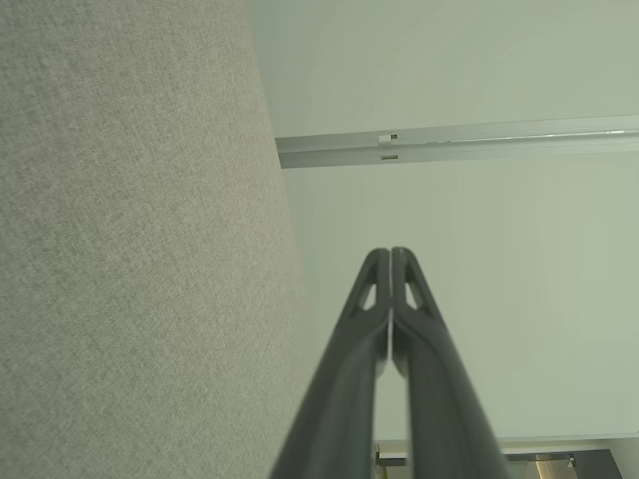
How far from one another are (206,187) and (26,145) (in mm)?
128

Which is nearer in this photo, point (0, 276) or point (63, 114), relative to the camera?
point (0, 276)

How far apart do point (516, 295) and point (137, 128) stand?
3.013ft

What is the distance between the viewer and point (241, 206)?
34.2 cm

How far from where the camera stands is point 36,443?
16.9cm

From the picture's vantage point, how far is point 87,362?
191mm

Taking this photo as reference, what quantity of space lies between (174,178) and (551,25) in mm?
671

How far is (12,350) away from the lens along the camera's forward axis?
161mm

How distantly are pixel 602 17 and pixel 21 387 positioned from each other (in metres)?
0.830

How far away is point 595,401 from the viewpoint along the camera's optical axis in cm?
104.7

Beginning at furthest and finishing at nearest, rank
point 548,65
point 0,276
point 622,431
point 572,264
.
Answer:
point 622,431, point 572,264, point 548,65, point 0,276

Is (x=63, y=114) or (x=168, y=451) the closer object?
(x=63, y=114)

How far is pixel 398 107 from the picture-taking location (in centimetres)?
71.8

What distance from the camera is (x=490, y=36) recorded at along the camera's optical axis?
2.047 ft

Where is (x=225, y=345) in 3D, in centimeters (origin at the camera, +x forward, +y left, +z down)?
(30.3, 6.8, 7.9)

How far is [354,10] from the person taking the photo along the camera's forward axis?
64.8cm

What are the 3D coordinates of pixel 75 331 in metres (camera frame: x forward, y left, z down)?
(0.186, 0.106, 0.040)

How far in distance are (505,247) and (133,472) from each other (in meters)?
0.821

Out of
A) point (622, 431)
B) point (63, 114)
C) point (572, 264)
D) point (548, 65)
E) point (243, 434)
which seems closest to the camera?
point (63, 114)

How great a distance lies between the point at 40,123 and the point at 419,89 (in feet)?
2.112

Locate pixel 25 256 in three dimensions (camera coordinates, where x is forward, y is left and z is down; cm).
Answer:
(16.5, 11.3, 0.7)

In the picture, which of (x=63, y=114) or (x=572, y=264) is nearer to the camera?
(x=63, y=114)

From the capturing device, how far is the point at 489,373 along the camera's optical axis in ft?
3.464
